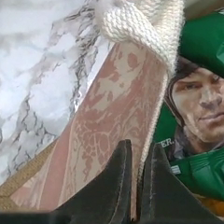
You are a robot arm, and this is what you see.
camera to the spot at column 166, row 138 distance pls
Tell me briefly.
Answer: Somewhere near 28.1 cm.
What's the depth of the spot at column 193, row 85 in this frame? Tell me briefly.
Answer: Somewhere near 28.2 cm.
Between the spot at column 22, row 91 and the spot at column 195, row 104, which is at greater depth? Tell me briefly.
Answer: the spot at column 22, row 91
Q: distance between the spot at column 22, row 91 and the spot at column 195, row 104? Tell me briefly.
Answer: About 20.2 cm.
